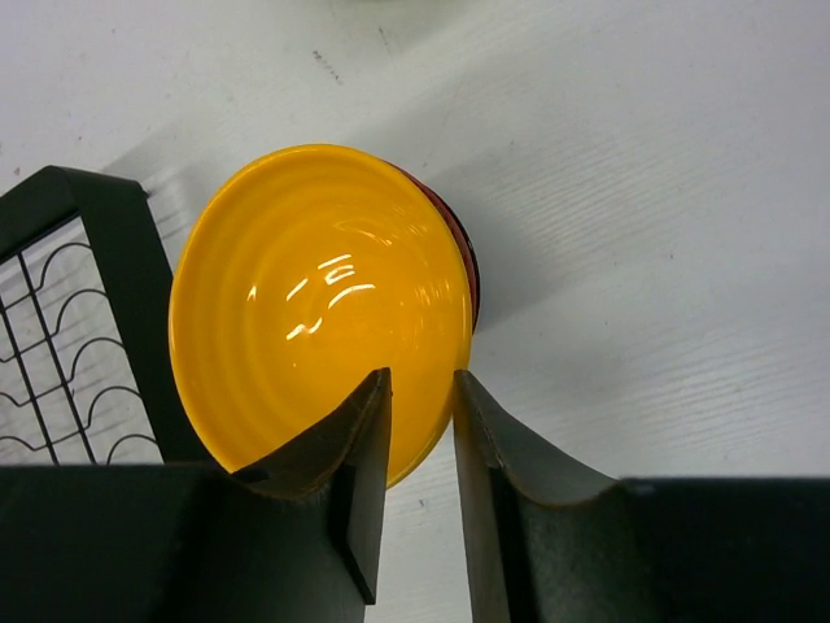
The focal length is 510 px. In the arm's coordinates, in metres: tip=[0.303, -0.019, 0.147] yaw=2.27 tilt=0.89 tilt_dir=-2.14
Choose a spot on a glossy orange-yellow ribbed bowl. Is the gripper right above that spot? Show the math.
Glossy orange-yellow ribbed bowl: at (320, 275)
Going straight down, the gripper lands at: (509, 342)
Gap right in the picture ≈ -0.066 m
Gap up in the picture ≈ 0.033 m
Picture right, in the arm's axes = (cos(yaw), sin(yaw)) = (cos(2.27), sin(2.27)) = (-0.644, 0.765)
Picture up, in the arm's axes = (-sin(yaw), cos(yaw)) = (-0.765, -0.644)
Move = gap right · picture right + gap up · picture up = -0.066 · (-0.644, 0.765) + 0.033 · (-0.765, -0.644) = (0.017, -0.072) m
Target = tip + move = (0.303, -0.019) + (0.017, -0.072) = (0.320, -0.091) m
Distance to move = √(0.017² + (-0.072)²) = 0.074 m
Lined up (within 0.02 m)? 0.074 ≥ 0.02, so no
